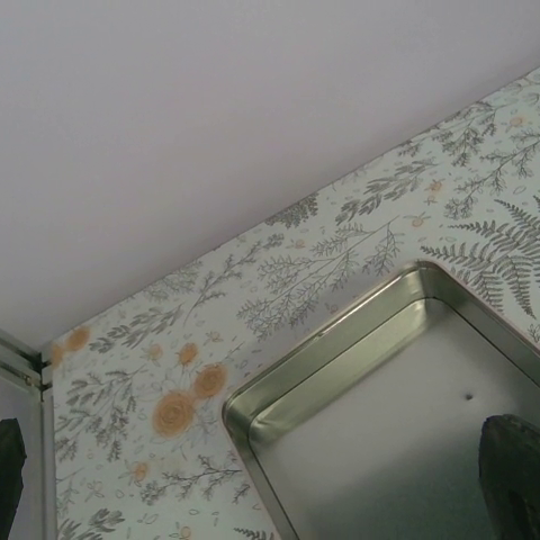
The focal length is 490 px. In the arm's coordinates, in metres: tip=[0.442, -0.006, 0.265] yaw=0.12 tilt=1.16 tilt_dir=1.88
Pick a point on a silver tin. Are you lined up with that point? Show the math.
Silver tin: pixel (435, 428)
Going straight down, the gripper lands: below the image
Gap right in the image ≈ 0.027 m
Gap up in the image ≈ 0.088 m
Image right, in the arm's axes = (cos(yaw), sin(yaw)) = (cos(0.12), sin(0.12)) = (0.993, 0.120)
Image up, in the arm's axes = (-sin(yaw), cos(yaw)) = (-0.120, 0.993)
Move = gap right × image right + gap up × image up = 0.027 × (0.993, 0.120) + 0.088 × (-0.120, 0.993) = (0.016, 0.091) m
New position = tip + move = (0.442, -0.006) + (0.016, 0.091) = (0.458, 0.085) m
Distance to move = √(0.016² + 0.091²) = 0.092 m
Lined up (within 0.02 m)? 0.092 ≥ 0.02, so no
